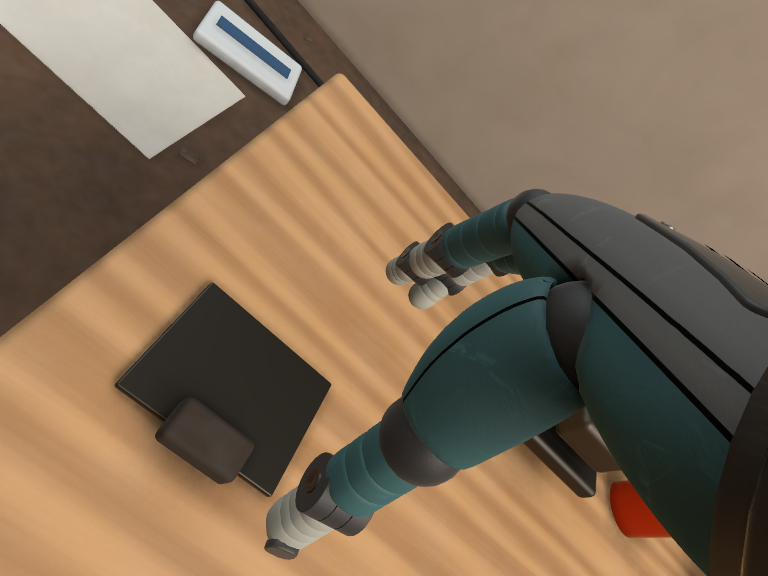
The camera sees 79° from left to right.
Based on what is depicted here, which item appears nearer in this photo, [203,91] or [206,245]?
[206,245]

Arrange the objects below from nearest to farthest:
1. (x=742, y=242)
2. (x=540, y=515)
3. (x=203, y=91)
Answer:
(x=540, y=515) < (x=203, y=91) < (x=742, y=242)

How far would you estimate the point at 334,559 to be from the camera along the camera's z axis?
373mm

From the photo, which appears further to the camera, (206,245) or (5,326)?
(5,326)

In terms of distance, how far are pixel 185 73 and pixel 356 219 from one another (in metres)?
1.243

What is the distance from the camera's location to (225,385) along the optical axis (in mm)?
361

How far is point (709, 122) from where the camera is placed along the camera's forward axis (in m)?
1.788

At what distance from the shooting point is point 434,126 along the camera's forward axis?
2.184m

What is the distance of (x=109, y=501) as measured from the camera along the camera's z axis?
0.292 meters

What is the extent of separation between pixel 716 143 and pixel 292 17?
178.7cm

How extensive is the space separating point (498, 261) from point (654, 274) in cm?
8.7

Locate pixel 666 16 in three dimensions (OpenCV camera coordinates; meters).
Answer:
(0.988, -0.950, 1.627)

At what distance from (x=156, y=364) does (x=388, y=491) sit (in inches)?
11.32

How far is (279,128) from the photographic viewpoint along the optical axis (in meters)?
0.517

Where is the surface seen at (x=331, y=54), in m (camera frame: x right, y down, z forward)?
(-0.230, -1.024, 2.041)

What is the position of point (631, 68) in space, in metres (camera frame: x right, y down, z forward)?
(0.938, -0.832, 1.763)

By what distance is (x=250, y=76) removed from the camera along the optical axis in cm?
161.6

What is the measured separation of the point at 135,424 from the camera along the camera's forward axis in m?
0.317

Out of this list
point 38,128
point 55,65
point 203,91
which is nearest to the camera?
point 38,128

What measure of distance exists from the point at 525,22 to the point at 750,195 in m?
1.157

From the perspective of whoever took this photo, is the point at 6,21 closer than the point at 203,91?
Yes

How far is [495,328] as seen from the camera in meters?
0.078

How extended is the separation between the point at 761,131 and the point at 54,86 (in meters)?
2.325
